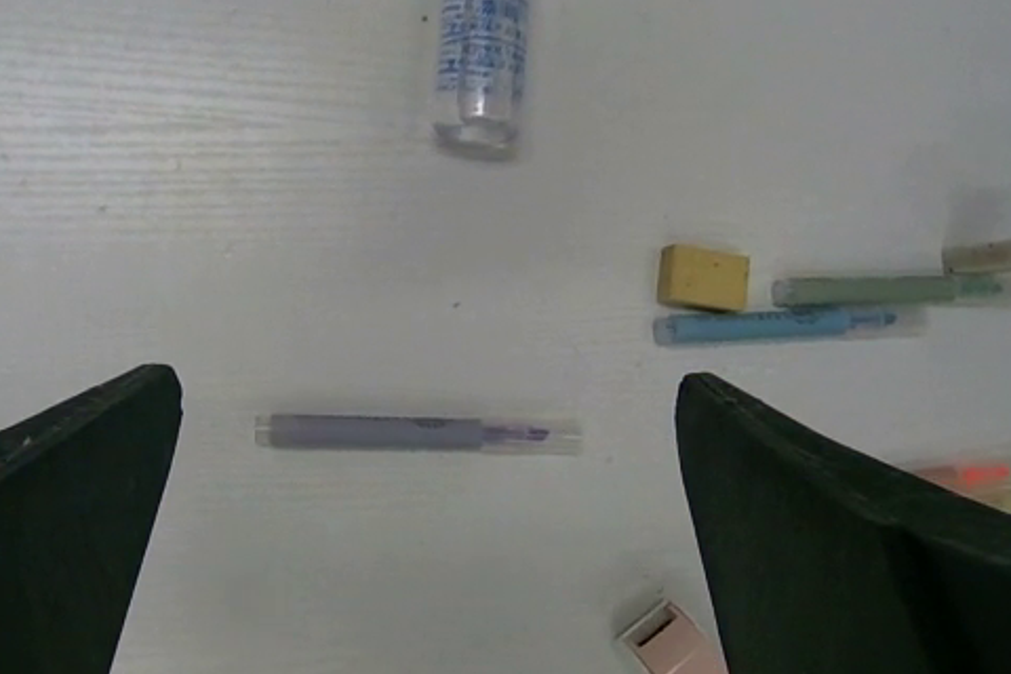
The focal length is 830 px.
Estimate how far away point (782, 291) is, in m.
0.333
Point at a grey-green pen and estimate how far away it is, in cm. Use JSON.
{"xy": [898, 289], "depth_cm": 34.0}
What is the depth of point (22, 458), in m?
0.099
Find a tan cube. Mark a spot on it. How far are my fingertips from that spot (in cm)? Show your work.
Where the fingertips would meet: at (422, 384), depth ≈ 14.9 cm
Tan cube: at (702, 279), depth ≈ 31.8 cm
Ahead = object depth − fingertip depth = 31.8 − 14.9 = 16.9 cm
Right of the fingertips ≈ 10.2 cm
Down from the fingertips ≈ -2.1 cm
Straight-line distance = √(ahead² + right² + down²) = √(16.9² + 10.2² + (-2.1)²) = 19.9 cm
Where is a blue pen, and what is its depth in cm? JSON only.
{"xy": [771, 325], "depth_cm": 32.6}
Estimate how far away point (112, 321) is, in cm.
28.6
